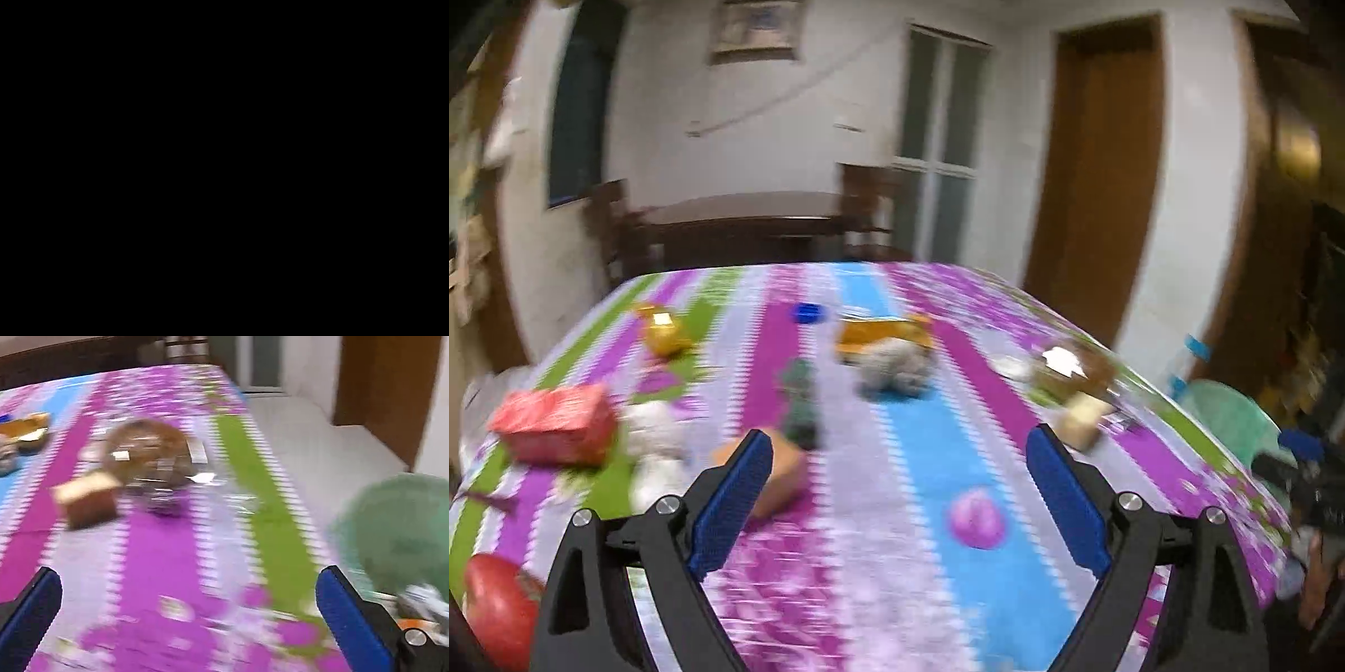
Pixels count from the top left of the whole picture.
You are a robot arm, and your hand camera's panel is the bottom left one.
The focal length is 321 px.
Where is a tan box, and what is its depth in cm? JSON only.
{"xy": [90, 504], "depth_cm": 25.2}
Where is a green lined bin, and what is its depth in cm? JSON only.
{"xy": [445, 540], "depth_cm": 30.8}
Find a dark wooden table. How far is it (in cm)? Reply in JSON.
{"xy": [74, 342], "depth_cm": 118.1}
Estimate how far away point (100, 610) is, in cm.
18.6
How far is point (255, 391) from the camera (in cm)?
271.7
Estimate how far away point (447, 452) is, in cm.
109.2
